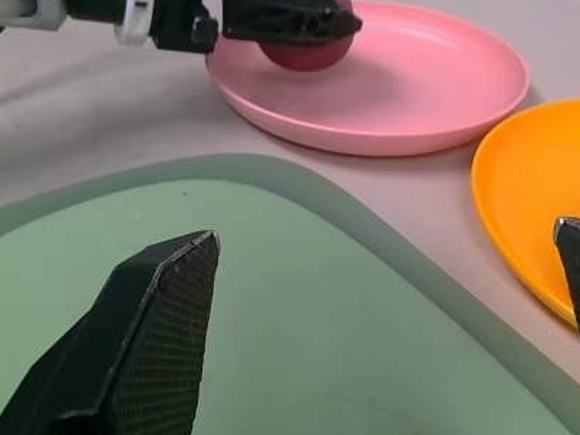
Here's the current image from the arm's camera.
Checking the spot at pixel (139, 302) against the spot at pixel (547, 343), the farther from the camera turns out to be the spot at pixel (547, 343).
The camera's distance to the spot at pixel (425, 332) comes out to 0.203 metres.
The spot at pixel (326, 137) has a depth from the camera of 0.288 metres.
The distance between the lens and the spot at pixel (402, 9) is 0.412 metres.
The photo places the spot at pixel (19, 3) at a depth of 0.244 metres.
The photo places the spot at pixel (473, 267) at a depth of 0.231 metres.
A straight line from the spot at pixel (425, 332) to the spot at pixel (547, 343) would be 0.045 metres long.
